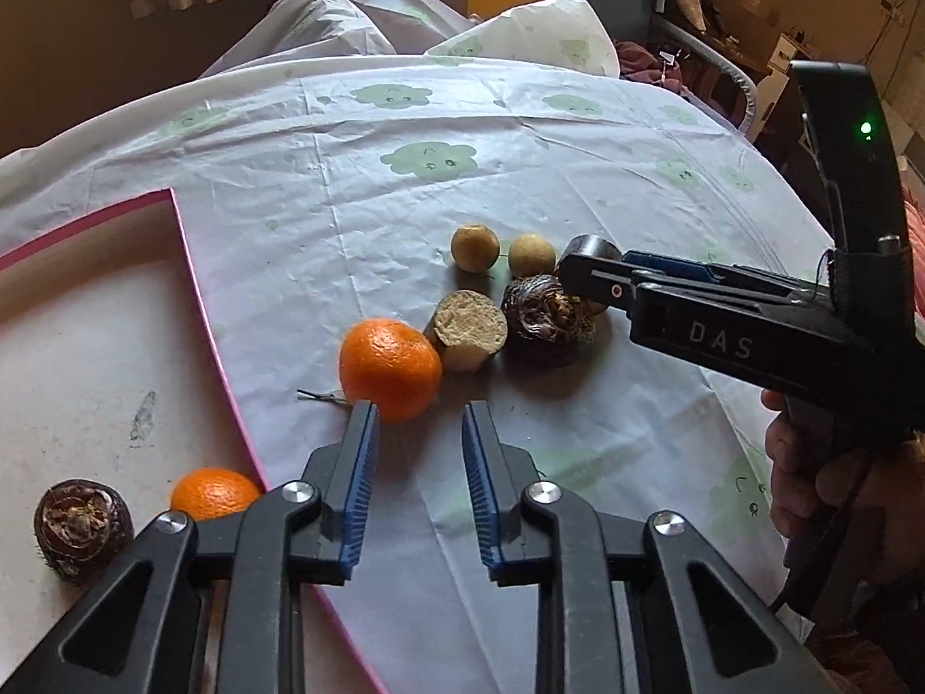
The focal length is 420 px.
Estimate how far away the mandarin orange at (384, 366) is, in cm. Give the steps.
Actual size ≈ 3.9 cm
Edges: (342, 343), (436, 395)
Size in the image = √((436 - 342)² + (395 - 343)²) = 107 px
Depth = focal length × actual size / size in the image = 420 × 3.9 / 107 = 15.3 cm
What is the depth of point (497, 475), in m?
0.085
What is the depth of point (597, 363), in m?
0.194
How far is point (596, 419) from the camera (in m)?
0.175
